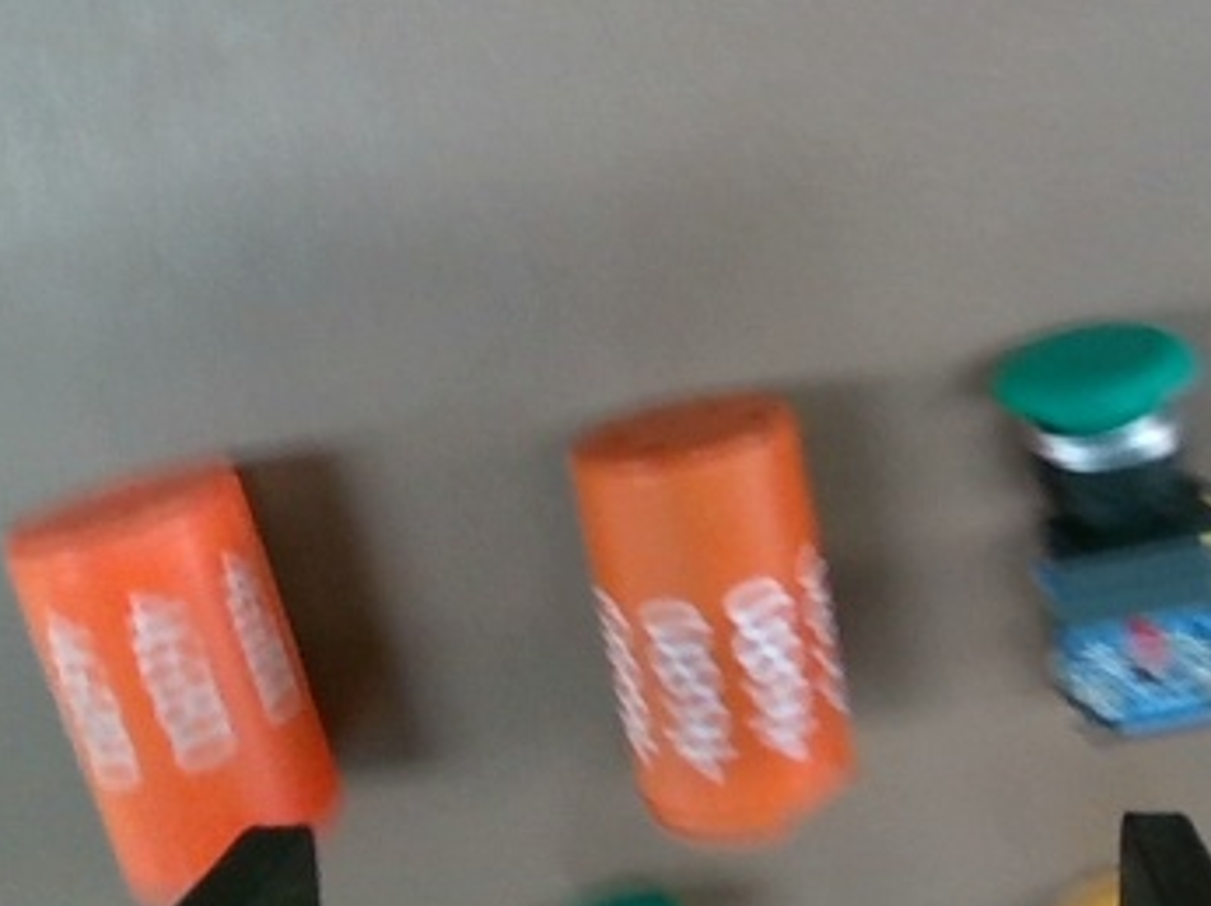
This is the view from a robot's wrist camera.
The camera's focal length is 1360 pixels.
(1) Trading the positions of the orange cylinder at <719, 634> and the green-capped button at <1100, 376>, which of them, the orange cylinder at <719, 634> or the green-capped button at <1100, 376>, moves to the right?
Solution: The orange cylinder.
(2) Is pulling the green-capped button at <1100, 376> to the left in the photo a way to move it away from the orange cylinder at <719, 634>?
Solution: No.
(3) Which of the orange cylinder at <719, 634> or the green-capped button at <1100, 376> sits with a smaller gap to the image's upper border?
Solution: The green-capped button.
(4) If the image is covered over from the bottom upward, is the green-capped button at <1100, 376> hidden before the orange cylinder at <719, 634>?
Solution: No.
